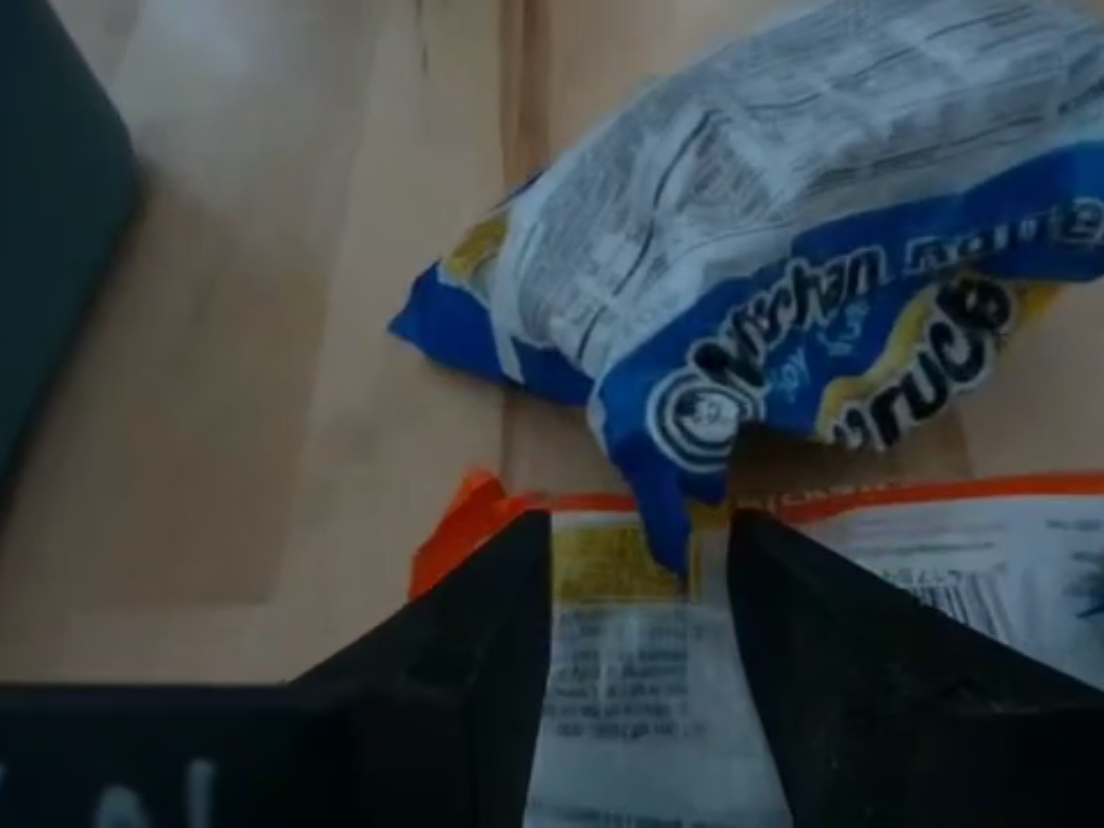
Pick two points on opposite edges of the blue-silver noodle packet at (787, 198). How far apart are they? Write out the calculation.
True span ≈ 6.1 cm
Endpoints: (709, 56), (912, 424)
Span in pixels = √((912 - 709)² + (424 - 56)²) = 420 px
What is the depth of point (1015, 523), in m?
0.11
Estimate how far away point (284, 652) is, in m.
0.15
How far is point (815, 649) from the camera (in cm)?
7.7
